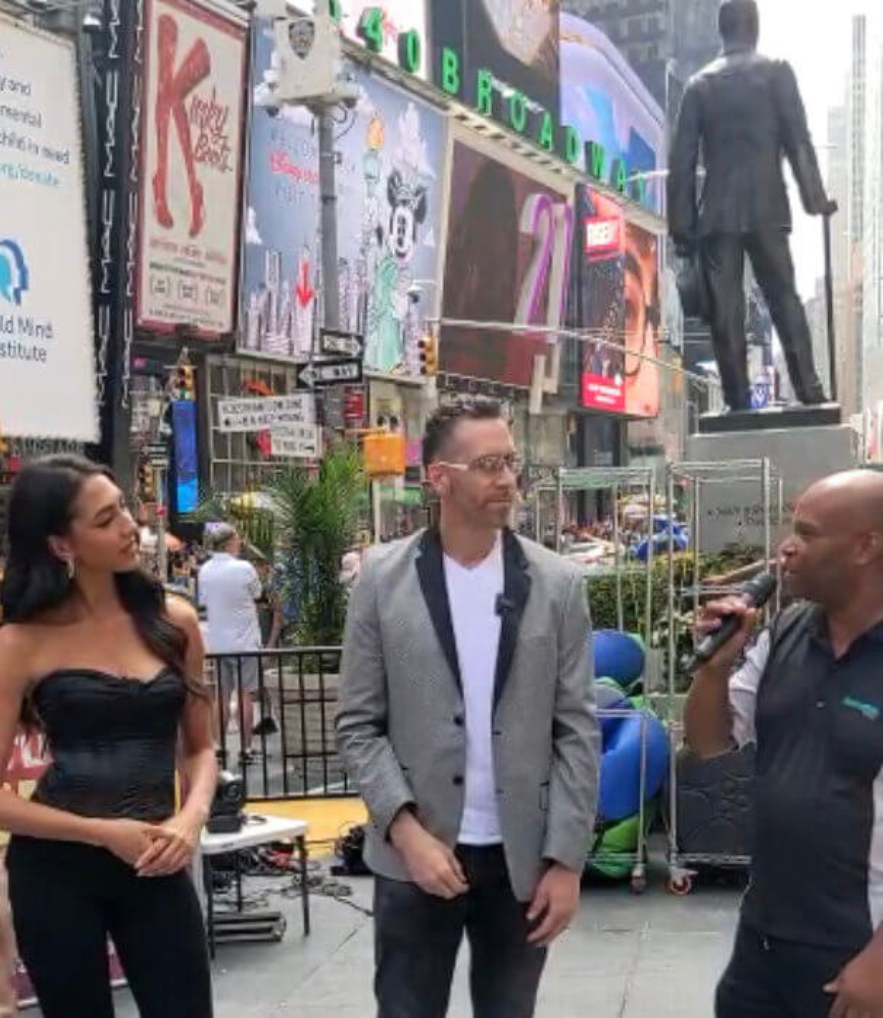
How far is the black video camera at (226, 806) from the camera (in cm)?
569.9
